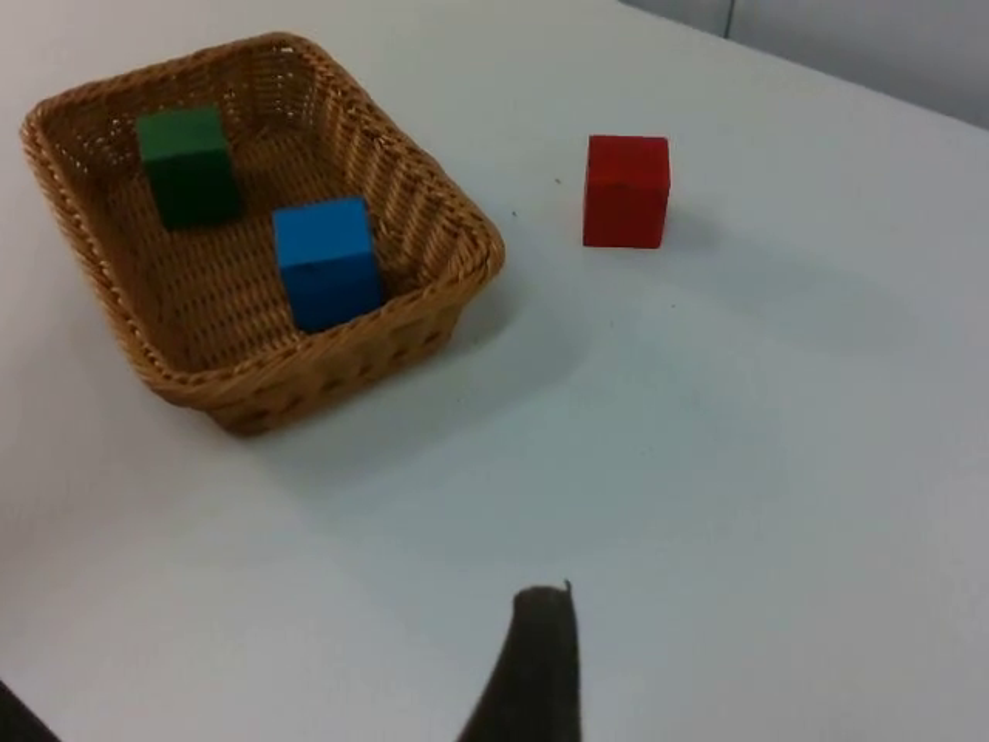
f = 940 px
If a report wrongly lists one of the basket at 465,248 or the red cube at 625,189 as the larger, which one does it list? The red cube
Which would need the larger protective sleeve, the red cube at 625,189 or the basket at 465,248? The basket
